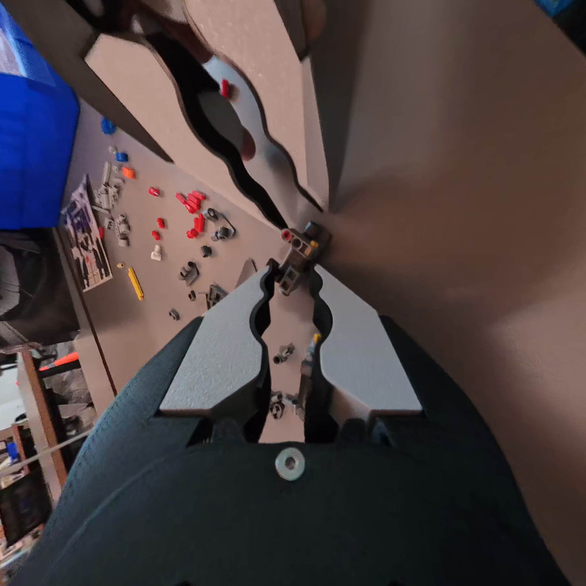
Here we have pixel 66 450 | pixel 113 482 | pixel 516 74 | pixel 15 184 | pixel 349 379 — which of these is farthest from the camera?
pixel 66 450

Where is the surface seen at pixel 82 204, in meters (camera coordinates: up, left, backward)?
(0.133, 0.314, -0.368)

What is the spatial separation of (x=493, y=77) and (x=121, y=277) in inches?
15.68

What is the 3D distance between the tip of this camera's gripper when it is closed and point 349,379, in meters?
0.092

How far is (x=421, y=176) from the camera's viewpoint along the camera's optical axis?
0.113 m

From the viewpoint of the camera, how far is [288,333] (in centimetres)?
17.4

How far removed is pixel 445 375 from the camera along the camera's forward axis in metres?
0.071

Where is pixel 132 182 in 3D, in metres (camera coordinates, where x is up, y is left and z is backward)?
(0.124, 0.180, -0.275)

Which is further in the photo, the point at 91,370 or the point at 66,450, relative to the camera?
the point at 66,450

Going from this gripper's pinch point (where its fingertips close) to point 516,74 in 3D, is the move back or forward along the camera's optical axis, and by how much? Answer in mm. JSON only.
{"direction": "back", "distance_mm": 61}

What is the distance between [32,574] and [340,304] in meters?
0.095

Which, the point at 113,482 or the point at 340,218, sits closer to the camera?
the point at 113,482

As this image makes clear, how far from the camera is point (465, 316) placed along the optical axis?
111 mm

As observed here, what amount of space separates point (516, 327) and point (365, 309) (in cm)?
6.4

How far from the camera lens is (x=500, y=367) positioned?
0.106 m

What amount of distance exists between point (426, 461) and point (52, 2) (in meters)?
0.169

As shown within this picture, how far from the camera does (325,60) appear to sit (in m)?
0.131

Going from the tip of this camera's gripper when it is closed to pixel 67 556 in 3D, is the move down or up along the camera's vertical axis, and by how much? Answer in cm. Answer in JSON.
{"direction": "down", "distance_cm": 5.7}

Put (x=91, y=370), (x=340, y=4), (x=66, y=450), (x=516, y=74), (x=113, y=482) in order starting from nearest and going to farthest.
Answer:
(x=113, y=482), (x=516, y=74), (x=340, y=4), (x=91, y=370), (x=66, y=450)

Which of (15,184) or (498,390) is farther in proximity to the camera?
(15,184)

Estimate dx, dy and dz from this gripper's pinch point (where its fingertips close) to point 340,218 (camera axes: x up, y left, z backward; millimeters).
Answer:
(27, -27, 13)

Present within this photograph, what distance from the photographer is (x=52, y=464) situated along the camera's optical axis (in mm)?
1190

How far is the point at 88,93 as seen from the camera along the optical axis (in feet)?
0.320

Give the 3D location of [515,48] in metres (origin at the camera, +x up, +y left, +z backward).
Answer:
(0.089, -0.081, -0.090)

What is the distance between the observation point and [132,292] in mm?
321

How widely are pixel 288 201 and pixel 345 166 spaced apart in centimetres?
4.1

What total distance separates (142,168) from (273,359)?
24.1 centimetres
